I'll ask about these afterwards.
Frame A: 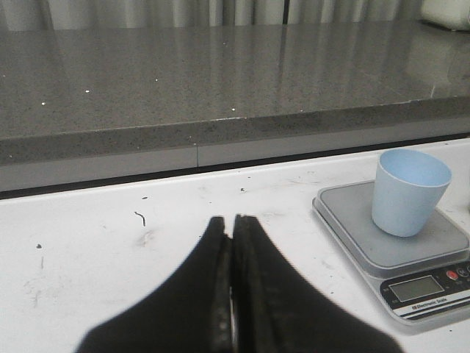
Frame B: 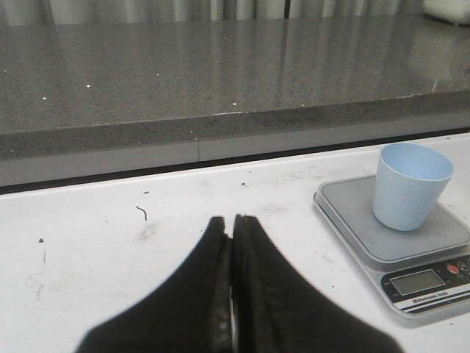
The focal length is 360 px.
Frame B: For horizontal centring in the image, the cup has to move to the left.
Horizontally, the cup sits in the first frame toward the right.
